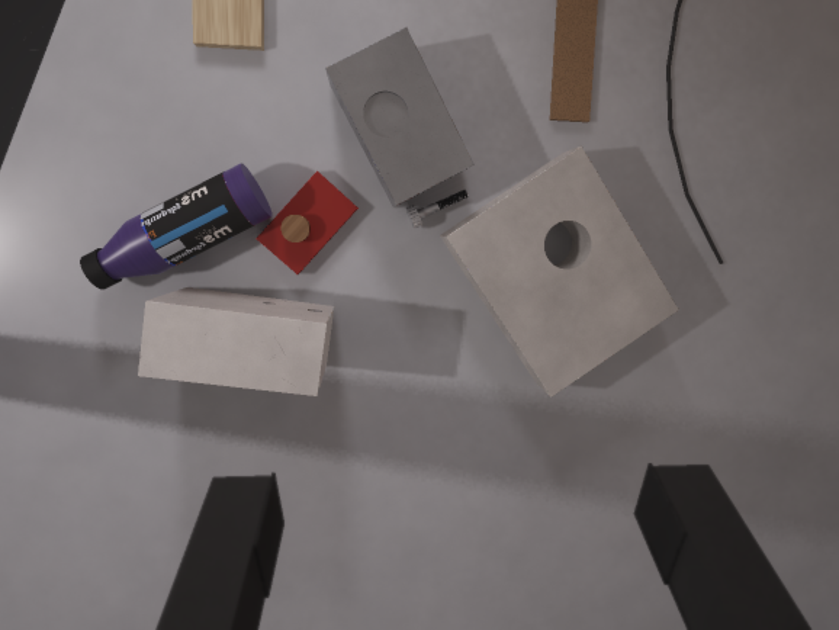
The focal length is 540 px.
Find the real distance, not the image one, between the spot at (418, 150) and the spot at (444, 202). Approximately 6cm
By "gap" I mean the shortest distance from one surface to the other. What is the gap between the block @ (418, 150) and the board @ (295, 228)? Approximately 3cm
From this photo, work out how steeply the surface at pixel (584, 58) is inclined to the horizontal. Approximately 0 deg
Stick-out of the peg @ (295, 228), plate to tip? Approximately 1cm
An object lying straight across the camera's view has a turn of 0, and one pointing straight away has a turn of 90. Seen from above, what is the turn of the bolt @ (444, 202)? Approximately 24 deg
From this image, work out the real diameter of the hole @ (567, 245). Approximately 4cm
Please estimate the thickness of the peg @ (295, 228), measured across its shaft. Approximately 2cm
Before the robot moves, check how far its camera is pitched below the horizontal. Approximately 79 deg
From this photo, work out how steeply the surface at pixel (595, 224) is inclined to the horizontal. Approximately 1 deg
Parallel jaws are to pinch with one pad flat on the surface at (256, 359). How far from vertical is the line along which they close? Approximately 0 deg
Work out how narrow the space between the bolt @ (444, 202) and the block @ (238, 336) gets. Approximately 10cm
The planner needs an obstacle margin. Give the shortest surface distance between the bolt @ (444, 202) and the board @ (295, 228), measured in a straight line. Approximately 4cm
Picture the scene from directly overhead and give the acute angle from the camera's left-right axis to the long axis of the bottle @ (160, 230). Approximately 27 deg
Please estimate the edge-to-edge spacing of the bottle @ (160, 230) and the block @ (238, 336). Approximately 2cm
